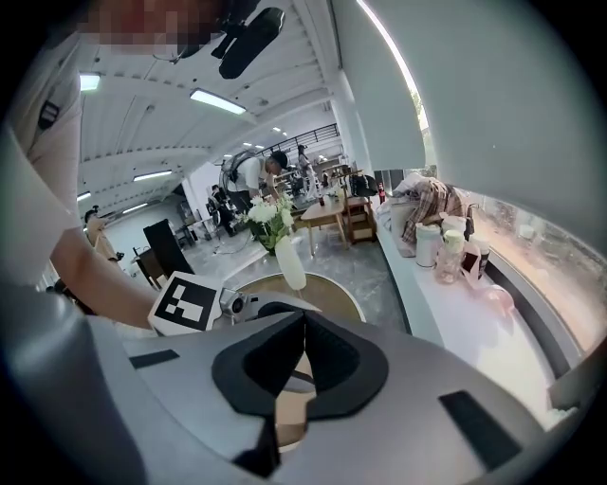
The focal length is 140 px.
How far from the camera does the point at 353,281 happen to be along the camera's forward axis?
3.674 feet

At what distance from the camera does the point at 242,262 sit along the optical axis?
2.163 meters

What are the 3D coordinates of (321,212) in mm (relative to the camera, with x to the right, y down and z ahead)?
(178, -298, 1592)

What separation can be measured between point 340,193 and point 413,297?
1.688m

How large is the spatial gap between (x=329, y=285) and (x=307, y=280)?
0.092 meters

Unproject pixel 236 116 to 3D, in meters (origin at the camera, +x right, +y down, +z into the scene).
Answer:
(-1.504, -2.669, 2.354)

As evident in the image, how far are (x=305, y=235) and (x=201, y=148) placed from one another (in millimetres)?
4257

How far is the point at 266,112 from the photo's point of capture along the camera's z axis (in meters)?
2.848

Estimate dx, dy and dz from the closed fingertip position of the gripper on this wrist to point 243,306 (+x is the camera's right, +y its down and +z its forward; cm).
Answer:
(-7.6, 3.6, 6.3)

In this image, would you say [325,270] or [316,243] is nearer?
[325,270]

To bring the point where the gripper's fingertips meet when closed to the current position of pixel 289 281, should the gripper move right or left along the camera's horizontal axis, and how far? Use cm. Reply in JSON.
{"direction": "left", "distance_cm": 5.2}

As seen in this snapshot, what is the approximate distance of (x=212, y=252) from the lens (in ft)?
10.464

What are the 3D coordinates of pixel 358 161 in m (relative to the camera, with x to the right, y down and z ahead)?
(0.880, -1.319, 2.187)

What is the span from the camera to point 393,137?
838 millimetres

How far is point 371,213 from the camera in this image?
1.502 metres

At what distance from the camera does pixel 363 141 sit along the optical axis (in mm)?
1944

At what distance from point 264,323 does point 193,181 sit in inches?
240.33

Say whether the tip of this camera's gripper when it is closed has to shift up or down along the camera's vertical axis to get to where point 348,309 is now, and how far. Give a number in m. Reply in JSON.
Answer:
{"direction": "down", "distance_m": 0.148}

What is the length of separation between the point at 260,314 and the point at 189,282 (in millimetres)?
99

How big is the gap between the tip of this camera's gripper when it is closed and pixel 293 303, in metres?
0.102

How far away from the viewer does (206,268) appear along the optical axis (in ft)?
7.798

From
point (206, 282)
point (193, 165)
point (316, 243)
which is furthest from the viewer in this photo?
point (193, 165)

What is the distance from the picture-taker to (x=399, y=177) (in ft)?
3.979

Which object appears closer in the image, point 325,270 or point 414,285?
point 414,285

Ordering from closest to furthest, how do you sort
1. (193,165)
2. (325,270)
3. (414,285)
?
(414,285)
(325,270)
(193,165)

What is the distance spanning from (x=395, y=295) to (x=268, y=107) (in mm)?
4375

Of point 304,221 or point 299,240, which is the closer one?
point 304,221
